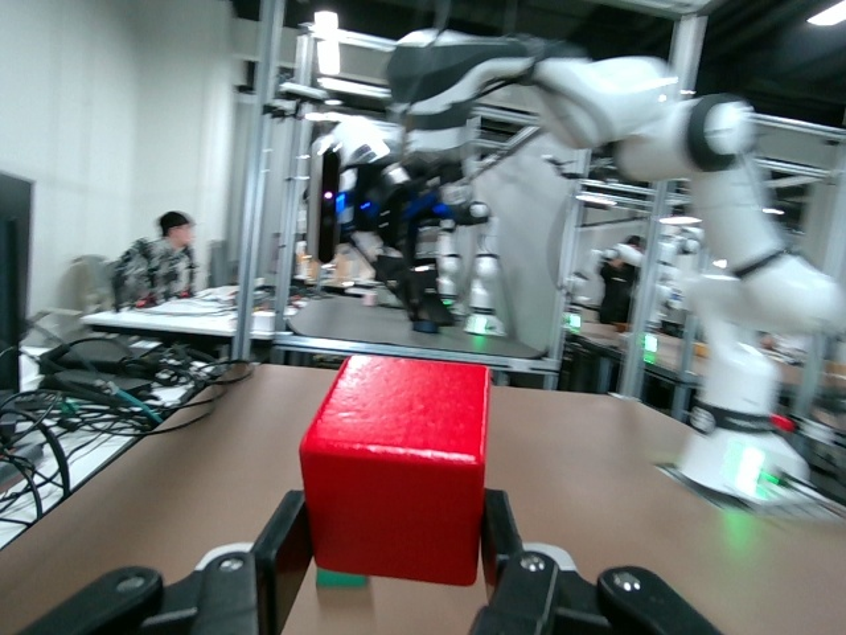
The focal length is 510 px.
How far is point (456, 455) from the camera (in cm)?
13.4
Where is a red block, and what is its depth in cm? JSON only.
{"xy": [391, 449], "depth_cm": 13.6}
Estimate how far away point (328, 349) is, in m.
2.019
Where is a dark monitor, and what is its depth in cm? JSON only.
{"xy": [16, 191], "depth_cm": 99.4}
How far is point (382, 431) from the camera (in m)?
0.141
